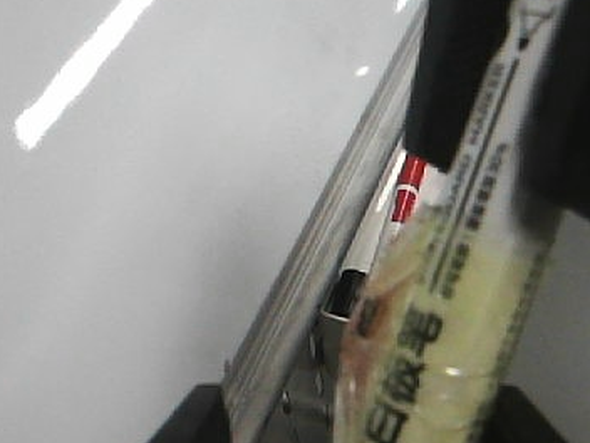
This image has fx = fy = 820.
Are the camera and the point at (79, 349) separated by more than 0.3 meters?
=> no
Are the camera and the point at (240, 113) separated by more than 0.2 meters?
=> yes
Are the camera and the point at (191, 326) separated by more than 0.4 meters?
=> no
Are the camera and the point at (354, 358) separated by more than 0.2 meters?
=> no
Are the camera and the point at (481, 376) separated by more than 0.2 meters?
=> no
